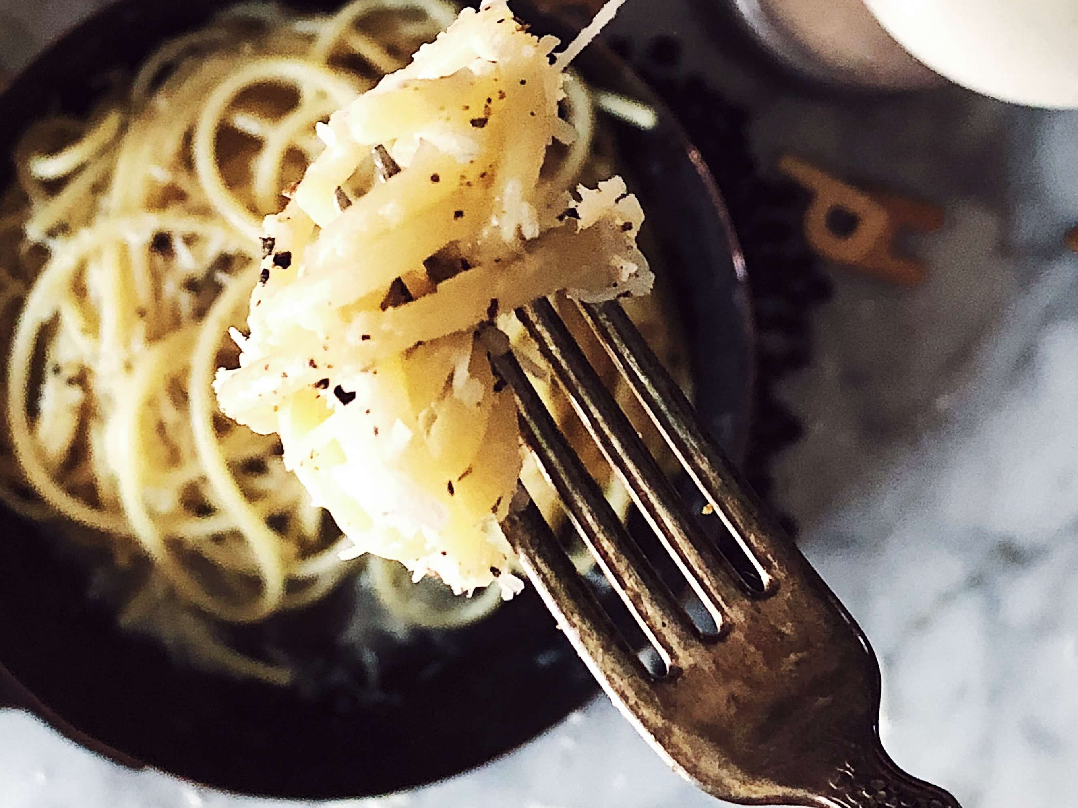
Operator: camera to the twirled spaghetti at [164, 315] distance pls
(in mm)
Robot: 449 mm
